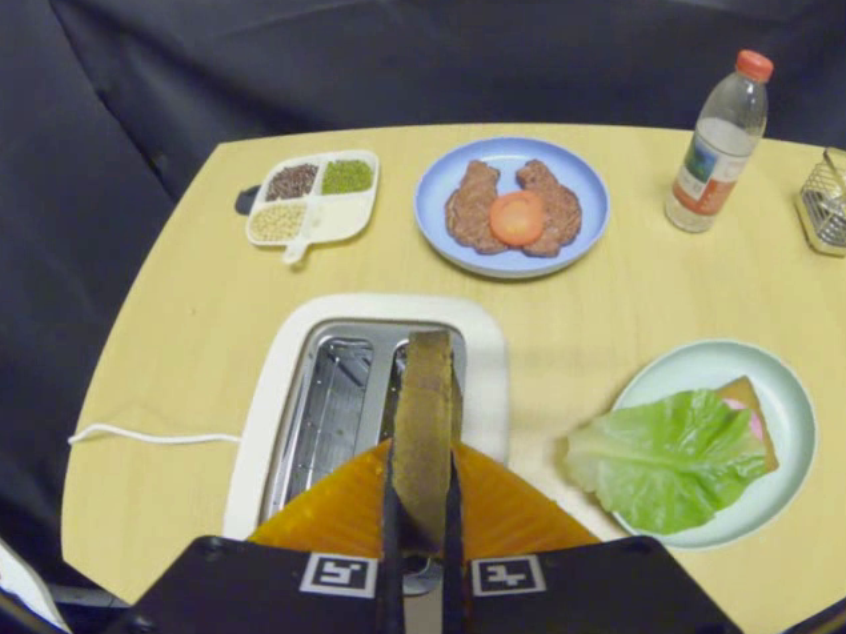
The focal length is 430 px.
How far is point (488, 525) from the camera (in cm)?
8.2
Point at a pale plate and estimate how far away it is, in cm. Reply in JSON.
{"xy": [705, 364], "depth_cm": 30.6}
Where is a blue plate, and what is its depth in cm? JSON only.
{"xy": [509, 151], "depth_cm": 50.9}
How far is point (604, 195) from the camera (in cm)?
43.3
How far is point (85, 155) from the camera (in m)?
0.57
